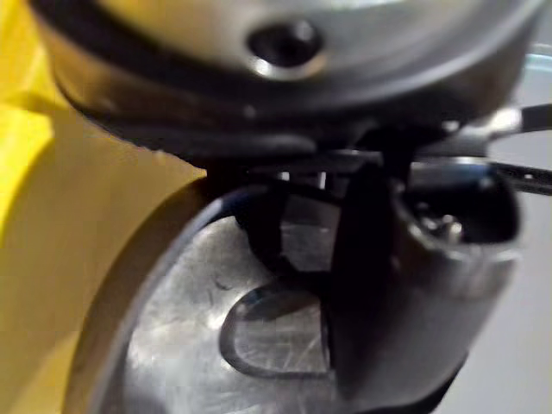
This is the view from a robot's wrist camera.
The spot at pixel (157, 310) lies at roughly 71 mm from the camera.
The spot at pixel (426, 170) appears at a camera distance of 44 mm.
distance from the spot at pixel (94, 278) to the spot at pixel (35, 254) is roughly 31 mm
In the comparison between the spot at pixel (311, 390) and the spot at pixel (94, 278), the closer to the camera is the spot at pixel (311, 390).
